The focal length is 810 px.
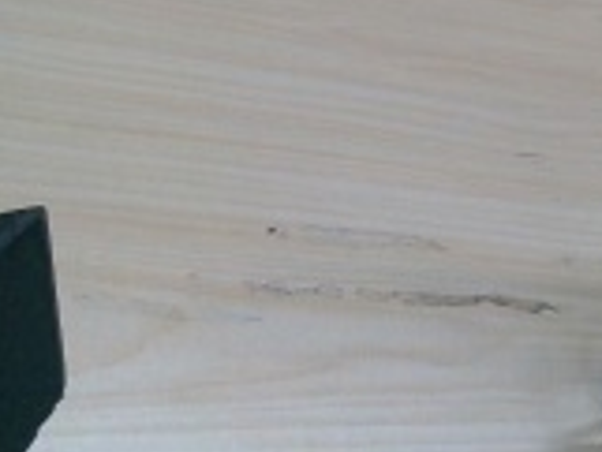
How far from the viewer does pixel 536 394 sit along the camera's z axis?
0.23 metres

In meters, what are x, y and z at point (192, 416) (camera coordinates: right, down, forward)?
(-0.025, 0.045, 0.198)

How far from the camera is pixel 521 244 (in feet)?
0.90

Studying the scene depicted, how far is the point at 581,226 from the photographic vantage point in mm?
289

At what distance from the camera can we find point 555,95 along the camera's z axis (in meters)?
0.36

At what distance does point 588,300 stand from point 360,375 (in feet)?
0.29

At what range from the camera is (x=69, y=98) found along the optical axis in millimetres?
278

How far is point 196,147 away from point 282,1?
120 millimetres

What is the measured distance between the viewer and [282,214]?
0.850 ft

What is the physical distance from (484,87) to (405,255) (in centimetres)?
12.4

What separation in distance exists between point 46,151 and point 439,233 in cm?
12.8

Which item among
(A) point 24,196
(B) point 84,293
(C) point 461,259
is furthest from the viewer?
(C) point 461,259

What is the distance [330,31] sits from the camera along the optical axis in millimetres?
355

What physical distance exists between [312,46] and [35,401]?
0.903 feet

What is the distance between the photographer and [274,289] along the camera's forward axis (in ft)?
0.77

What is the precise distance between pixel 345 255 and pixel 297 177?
0.04m

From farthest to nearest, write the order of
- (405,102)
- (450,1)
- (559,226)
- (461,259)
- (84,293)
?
(450,1)
(405,102)
(559,226)
(461,259)
(84,293)

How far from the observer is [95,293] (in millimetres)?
220

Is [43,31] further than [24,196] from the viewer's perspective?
Yes

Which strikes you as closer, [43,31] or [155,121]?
[155,121]

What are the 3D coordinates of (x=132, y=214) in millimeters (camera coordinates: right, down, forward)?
(-49, -4, 245)

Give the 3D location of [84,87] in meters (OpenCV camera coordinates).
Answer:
(-0.074, -0.048, 0.285)

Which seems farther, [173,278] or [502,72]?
[502,72]
